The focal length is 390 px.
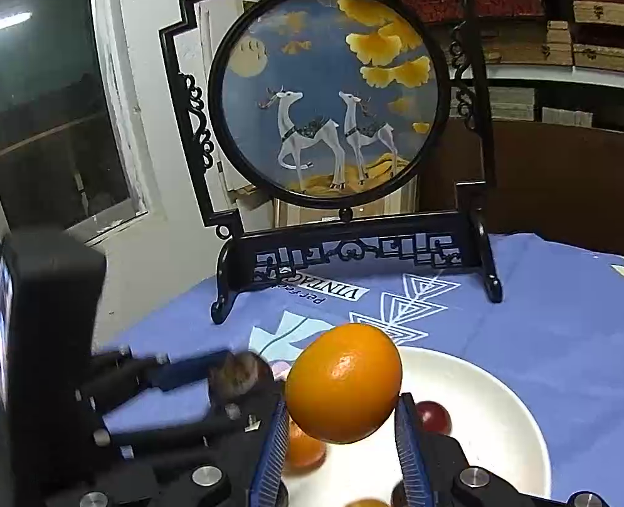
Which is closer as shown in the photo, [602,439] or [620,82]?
[602,439]

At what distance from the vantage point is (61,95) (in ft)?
3.660

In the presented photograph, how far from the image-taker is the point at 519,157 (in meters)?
1.006

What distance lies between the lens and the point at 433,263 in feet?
1.717

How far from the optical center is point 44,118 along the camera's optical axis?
3.582ft

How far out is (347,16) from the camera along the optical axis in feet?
1.346

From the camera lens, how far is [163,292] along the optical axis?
1407mm

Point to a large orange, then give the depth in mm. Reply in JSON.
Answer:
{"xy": [344, 390], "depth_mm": 102}

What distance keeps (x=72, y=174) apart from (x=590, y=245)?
5.686 feet

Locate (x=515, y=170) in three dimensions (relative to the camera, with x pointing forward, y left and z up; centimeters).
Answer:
(102.8, -59.8, 26.7)

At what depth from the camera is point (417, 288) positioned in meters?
0.505

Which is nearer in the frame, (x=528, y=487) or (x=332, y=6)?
(x=528, y=487)

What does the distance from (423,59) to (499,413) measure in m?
0.395

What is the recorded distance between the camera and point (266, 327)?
1.586 feet

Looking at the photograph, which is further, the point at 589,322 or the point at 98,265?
the point at 589,322

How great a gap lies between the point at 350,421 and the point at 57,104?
1.518 metres

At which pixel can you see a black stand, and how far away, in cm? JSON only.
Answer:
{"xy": [331, 130], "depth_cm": 47.5}

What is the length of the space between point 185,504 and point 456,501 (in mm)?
55

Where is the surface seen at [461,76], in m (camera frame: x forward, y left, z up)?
(0.416, -0.176, 0.224)
